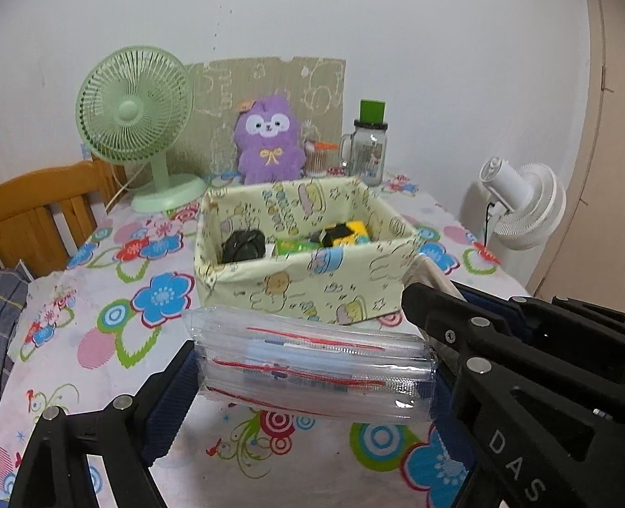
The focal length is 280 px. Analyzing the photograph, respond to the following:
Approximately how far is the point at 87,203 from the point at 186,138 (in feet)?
1.13

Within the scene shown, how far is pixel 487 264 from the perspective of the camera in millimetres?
380

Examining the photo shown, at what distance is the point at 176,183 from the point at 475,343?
2.042 ft

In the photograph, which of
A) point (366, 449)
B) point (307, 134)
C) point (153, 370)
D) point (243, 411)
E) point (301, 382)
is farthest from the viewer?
point (307, 134)

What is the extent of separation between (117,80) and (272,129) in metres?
0.32

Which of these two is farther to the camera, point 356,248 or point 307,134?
point 307,134

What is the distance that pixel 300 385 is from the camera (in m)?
0.09

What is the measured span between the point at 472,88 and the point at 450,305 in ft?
2.76

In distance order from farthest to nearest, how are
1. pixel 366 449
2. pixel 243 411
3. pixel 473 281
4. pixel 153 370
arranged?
1. pixel 473 281
2. pixel 153 370
3. pixel 243 411
4. pixel 366 449

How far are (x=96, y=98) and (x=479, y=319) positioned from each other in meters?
0.54

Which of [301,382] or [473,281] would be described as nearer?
[301,382]

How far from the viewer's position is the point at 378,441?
183 mm

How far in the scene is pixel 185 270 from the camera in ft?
1.15

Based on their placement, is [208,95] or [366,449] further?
[208,95]

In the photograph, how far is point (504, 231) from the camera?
0.69 m

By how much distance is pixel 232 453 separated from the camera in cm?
17.1

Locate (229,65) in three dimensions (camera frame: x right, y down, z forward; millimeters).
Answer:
(-184, -430, 522)

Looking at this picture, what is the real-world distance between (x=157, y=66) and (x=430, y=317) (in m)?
0.49

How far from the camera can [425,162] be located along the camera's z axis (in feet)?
2.45

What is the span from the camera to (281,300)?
0.757 ft

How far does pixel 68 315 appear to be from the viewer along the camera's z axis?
10.35 inches

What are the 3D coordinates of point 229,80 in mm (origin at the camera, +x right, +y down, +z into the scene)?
(-187, -399, 542)

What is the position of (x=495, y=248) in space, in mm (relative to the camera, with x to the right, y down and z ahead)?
(753, -31, 996)
